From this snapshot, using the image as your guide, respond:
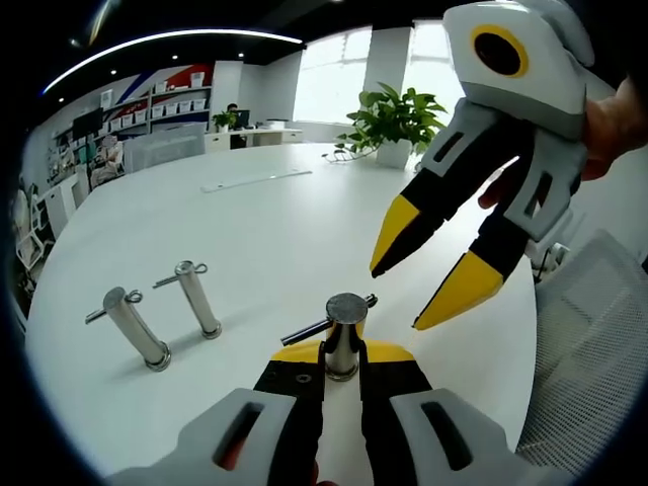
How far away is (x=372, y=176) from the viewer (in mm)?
614

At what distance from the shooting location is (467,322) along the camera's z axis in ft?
0.572

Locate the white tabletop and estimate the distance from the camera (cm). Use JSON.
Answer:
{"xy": [254, 244], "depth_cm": 24.2}

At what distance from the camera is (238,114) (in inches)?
107.77

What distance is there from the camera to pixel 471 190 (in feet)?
0.348

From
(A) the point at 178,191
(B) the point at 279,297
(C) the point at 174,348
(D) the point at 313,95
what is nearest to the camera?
(C) the point at 174,348

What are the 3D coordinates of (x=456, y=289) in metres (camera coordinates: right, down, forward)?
(0.052, 0.018, 0.083)

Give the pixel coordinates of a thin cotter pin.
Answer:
(305,330)

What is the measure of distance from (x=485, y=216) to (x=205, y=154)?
1.131m

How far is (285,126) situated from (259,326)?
4534mm

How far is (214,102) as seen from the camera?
337.3 cm

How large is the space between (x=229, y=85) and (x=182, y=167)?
4.896 metres

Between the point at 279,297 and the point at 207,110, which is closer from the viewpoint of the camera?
the point at 279,297

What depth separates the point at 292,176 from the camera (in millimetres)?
506

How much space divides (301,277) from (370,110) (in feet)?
2.826

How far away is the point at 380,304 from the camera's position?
18.8 cm

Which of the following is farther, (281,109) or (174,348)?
(281,109)

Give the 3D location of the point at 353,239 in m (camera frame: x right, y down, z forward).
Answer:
(0.020, -0.010, 0.281)

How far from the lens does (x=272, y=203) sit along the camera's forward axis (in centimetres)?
35.1
